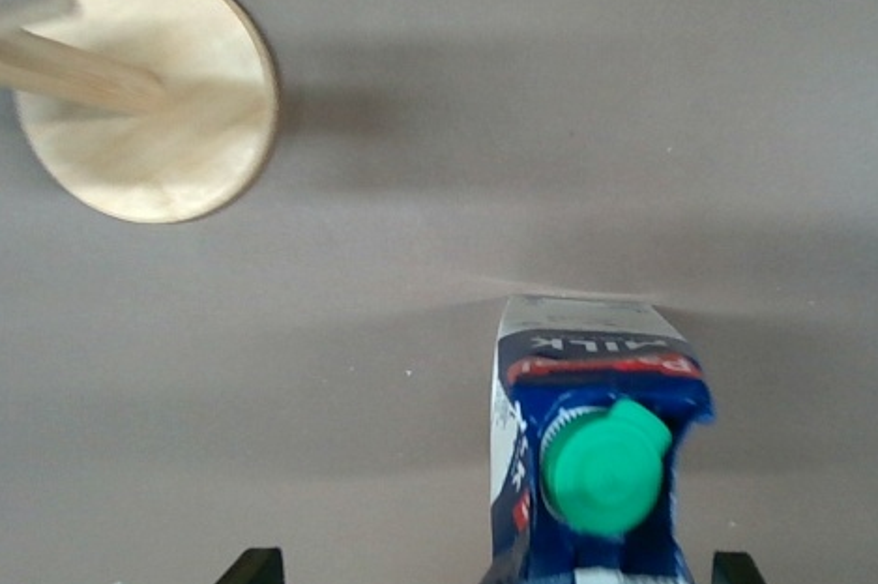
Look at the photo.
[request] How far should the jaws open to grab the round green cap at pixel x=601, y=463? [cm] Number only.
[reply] 3.5
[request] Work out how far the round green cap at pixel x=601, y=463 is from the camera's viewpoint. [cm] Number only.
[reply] 18.4
